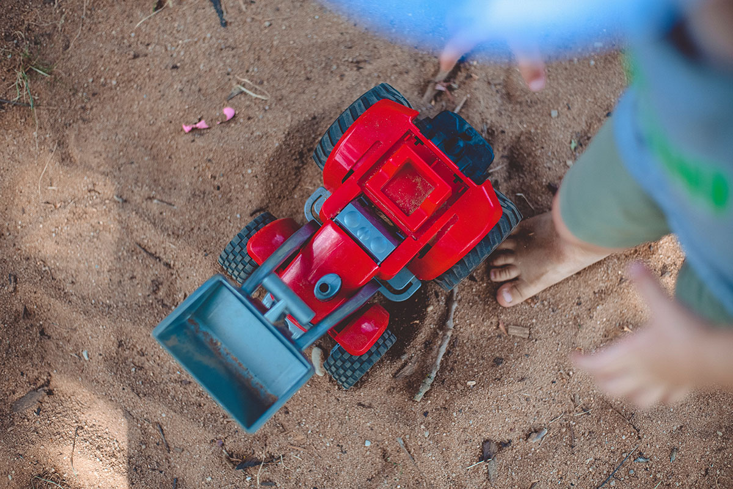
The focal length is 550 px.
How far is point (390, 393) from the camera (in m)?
0.701
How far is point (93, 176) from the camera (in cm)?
70.9
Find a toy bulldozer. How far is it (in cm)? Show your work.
Position in the image: (343, 257)
Opposite edges: (199, 382), (477, 133)
Size in pixels = sqrt((477 - 199)^2 + (382 - 133)^2) = 373 px
Physical size ≈ 38.1 cm
Distance = focal length * physical size / size in pixels = 550 * 38.1 / 373 = 56.2 cm
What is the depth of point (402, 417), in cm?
70.2
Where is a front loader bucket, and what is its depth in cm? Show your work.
Position in the image: (234, 352)
Opposite edges: (182, 302), (284, 401)
Size in pixels = sqrt((284 - 182)^2 + (401 - 302)^2) = 142 px
Physical size ≈ 12.7 cm
Distance = focal length * physical size / size in pixels = 550 * 12.7 / 142 = 49.2 cm
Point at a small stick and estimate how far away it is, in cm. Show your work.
Position in the image: (442, 348)
Opposite edges: (418, 400), (455, 290)
Size in pixels = sqrt((455 - 418)^2 + (400 - 290)^2) = 116 px
Physical size ≈ 14.7 cm
Distance = focal length * physical size / size in pixels = 550 * 14.7 / 116 = 69.7 cm
